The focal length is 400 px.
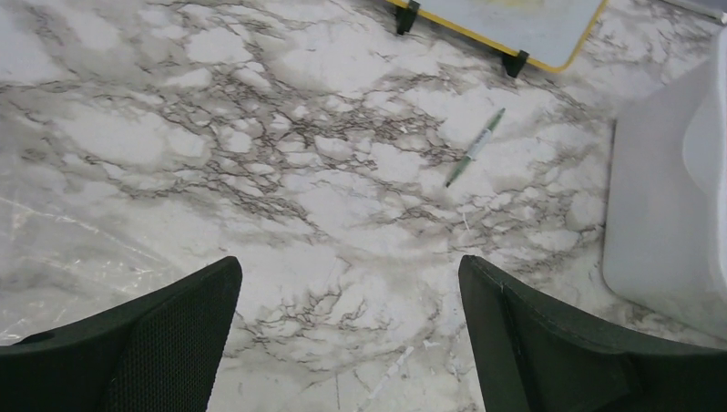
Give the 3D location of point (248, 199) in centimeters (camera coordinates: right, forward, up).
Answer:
(-10.4, 35.8, 0.6)

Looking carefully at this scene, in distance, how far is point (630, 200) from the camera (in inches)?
17.94

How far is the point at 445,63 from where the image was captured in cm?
46.8

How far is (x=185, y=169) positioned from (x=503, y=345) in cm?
31.6

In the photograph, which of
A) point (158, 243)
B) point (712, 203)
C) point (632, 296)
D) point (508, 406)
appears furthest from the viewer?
point (632, 296)

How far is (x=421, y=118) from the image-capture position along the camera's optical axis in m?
0.439

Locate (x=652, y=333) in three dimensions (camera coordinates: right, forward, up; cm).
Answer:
(36.0, 47.7, -15.8)

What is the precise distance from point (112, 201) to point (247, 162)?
0.371 feet

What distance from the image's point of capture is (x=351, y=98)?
16.38 inches

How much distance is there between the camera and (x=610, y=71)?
0.566 m

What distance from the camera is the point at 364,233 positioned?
38.6cm

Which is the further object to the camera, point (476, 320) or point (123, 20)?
point (123, 20)

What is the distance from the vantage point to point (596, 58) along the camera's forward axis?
1.845ft

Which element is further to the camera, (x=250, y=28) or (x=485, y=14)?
(x=485, y=14)

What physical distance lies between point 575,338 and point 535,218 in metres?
0.419

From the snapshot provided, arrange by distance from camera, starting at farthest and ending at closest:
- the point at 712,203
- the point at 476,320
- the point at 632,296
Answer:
1. the point at 632,296
2. the point at 712,203
3. the point at 476,320

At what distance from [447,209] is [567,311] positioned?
334 mm

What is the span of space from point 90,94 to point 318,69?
20.5cm

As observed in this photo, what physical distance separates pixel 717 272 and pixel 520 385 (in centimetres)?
35.2

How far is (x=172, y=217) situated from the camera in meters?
0.334

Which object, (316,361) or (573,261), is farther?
(573,261)

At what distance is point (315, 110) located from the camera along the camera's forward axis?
400mm

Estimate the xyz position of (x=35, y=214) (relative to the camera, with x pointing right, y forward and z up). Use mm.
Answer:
(-252, 303, -7)
